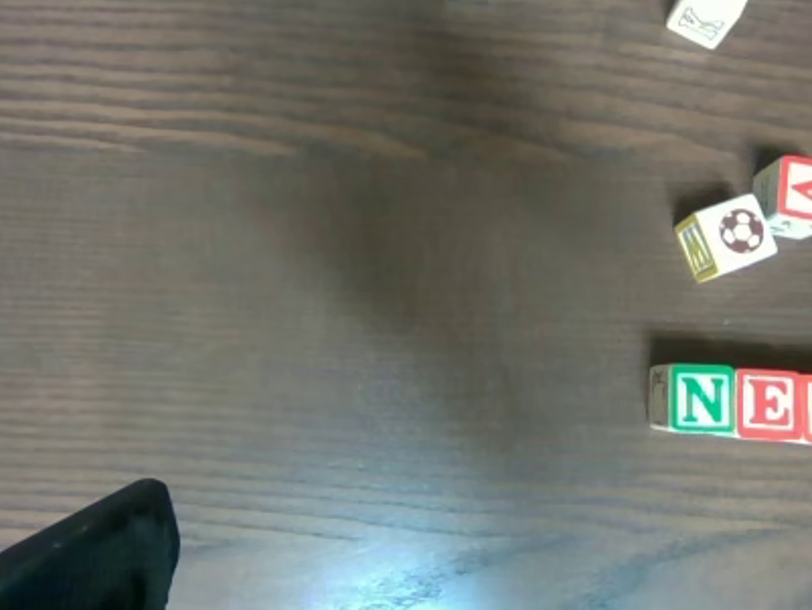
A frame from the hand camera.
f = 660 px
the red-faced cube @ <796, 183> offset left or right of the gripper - Right by 141 mm.
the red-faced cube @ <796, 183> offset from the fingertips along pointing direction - 225 mm.
